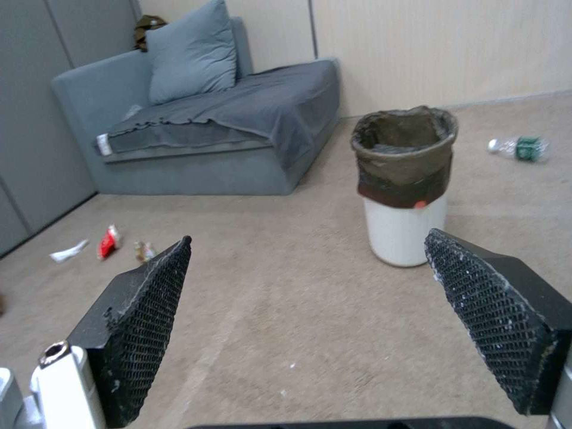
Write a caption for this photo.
A gripper faces a lined bin, a sofa and some litter scattered on the floor.

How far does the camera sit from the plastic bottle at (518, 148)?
37.5 in.

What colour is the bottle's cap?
Green

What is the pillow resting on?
The pillow is resting on the sofa.

